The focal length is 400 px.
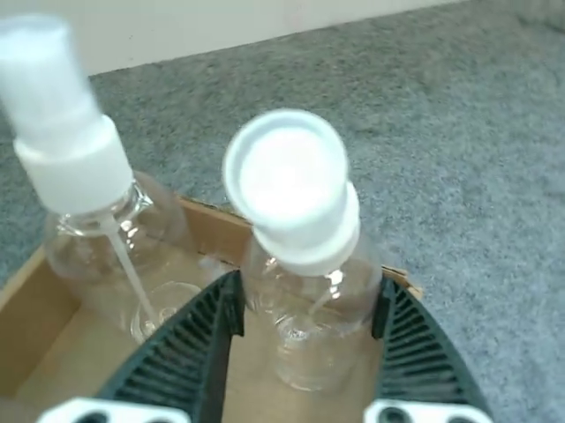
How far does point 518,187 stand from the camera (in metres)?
0.238

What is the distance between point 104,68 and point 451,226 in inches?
10.69

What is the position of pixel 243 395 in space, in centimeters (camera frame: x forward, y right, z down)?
(17.3, -2.1, 8.0)

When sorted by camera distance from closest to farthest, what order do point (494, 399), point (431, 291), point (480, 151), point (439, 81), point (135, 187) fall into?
point (135, 187), point (494, 399), point (431, 291), point (480, 151), point (439, 81)

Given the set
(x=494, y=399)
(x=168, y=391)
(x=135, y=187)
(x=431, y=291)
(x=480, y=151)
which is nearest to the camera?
(x=168, y=391)

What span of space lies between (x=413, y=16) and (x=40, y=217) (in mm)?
321

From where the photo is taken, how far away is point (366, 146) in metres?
0.257

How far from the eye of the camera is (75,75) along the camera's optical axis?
8.3 cm

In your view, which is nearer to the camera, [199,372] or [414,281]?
[199,372]

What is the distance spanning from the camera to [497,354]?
18.4 centimetres

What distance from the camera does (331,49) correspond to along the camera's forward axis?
0.315 m

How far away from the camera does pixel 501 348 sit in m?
0.185

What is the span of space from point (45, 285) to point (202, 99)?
0.542 feet

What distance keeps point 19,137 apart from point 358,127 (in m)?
0.211

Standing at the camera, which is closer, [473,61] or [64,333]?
[64,333]

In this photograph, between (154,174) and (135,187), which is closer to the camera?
(135,187)

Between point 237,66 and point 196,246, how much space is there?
0.527 feet

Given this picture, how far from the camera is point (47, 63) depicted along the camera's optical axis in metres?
0.078

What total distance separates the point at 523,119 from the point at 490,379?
179mm

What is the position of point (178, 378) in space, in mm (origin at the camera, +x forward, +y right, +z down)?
(86, -24, 36)

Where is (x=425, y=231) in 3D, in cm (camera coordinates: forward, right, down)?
(22.1, 7.3, 1.1)

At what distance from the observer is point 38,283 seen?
164 mm

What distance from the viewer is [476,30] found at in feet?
1.083
